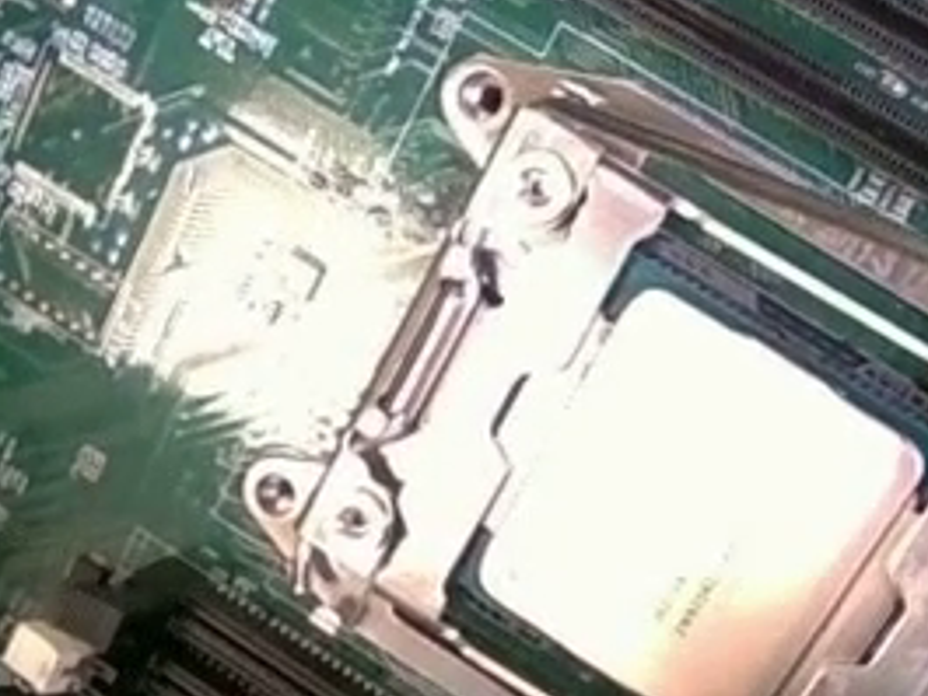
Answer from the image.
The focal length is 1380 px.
Which horizontal direction does the green motherboard at column 71, row 138 take toward the cpu in this image, right or left?

right

With respect to the picture, does the cpu head down or up to reach the green motherboard at column 71, row 138?

up

Would the cpu be narrow enough for fingers opened to 2 centimeters?

no

